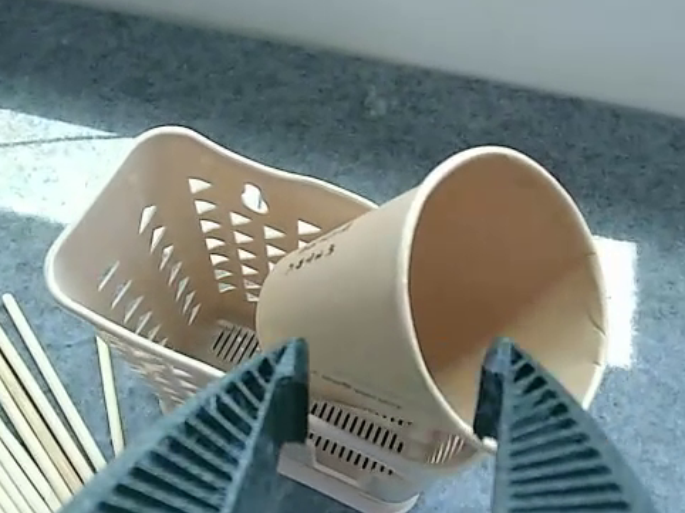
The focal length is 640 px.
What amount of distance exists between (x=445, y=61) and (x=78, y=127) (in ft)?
0.836

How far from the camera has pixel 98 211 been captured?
0.220 metres

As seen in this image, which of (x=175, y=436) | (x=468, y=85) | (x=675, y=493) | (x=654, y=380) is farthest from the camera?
(x=468, y=85)

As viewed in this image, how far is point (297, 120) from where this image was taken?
43.3 centimetres

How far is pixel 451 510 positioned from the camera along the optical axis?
12.72 inches

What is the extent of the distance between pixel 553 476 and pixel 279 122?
0.369m

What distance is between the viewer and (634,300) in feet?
1.253

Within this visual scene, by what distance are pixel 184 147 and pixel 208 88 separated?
0.224m

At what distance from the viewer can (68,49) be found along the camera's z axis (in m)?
0.453

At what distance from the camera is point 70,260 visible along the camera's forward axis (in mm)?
214

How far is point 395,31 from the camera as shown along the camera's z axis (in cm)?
44.0

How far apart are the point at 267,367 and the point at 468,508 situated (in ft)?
0.795

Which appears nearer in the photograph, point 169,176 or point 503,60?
point 169,176

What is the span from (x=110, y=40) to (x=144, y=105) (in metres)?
0.067

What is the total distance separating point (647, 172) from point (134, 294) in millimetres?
339

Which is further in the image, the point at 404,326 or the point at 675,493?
the point at 675,493

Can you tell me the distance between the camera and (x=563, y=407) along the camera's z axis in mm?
105

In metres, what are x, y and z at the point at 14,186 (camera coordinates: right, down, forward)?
(-0.202, -0.043, 0.398)

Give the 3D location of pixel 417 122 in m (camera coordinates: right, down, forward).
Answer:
(0.051, -0.092, 0.437)

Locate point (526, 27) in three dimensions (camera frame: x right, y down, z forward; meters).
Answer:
(0.120, -0.149, 0.414)

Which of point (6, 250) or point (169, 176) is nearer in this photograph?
point (169, 176)

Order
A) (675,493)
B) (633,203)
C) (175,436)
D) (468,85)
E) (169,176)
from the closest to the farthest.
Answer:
(175,436) → (169,176) → (675,493) → (633,203) → (468,85)

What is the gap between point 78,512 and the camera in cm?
8.3
